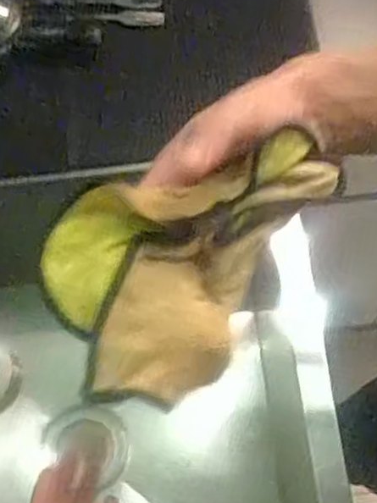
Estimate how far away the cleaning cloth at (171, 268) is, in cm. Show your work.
Endpoints: (39, 276), (338, 187)
Physical size ≈ 18.4 cm
Size in pixels = sqrt((338 - 39)^2 + (276 - 187)^2) = 312 px
Focal length ≈ 680 px
Depth = focal length * physical size / size in pixels = 680 * 18.4 / 312 = 40.1 cm
